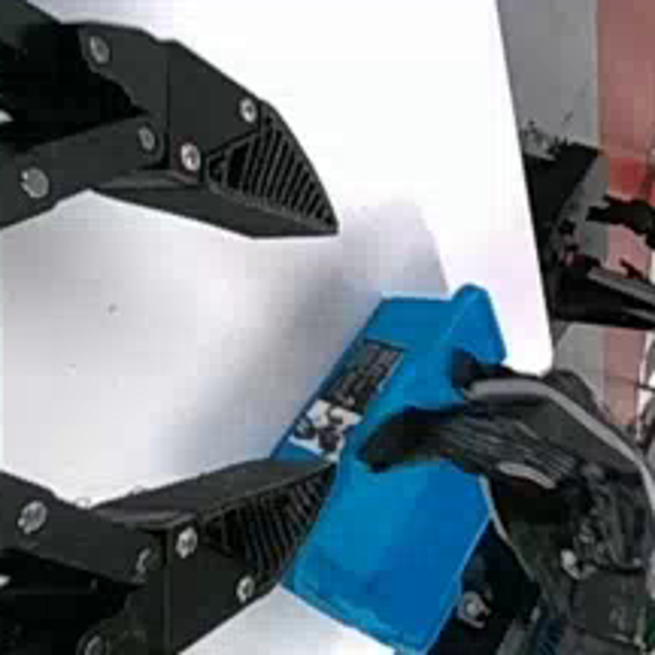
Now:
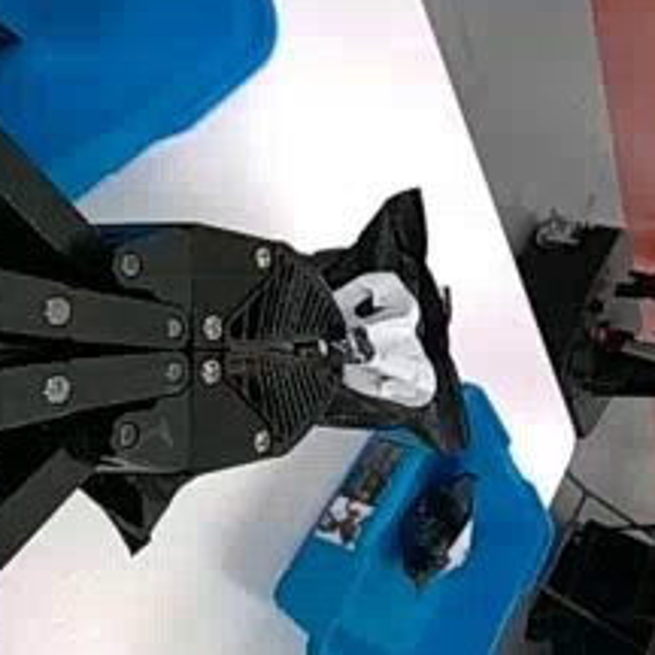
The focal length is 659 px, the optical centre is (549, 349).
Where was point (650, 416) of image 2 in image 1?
[600, 346]
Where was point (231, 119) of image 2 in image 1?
out of view
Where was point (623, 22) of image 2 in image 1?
out of view
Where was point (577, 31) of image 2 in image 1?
out of view
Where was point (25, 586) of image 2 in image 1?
out of view
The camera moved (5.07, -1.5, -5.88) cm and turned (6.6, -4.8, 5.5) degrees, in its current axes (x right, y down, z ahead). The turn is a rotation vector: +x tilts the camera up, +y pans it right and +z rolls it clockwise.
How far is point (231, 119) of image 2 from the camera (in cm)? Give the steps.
Same point in image 1: out of view, so can't triangulate
Estimated depth ≈ 37.4 cm
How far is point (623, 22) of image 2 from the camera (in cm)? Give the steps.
Same point in image 1: out of view, so can't triangulate
Estimated depth ≈ 269.6 cm
